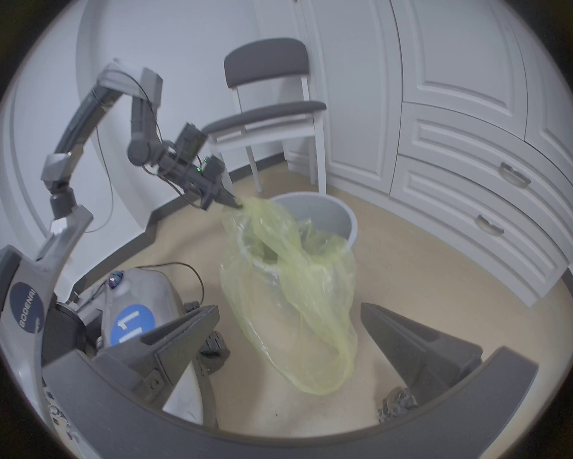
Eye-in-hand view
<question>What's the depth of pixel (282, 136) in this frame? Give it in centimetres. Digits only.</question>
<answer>41.3</answer>
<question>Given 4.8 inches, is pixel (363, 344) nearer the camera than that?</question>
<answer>Nope</answer>
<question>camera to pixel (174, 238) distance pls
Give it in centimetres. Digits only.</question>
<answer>75.2</answer>
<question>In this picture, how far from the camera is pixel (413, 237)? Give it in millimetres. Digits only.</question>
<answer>494</answer>
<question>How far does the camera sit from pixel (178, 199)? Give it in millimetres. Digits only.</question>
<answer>983</answer>
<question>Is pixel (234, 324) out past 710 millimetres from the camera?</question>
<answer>Nope</answer>
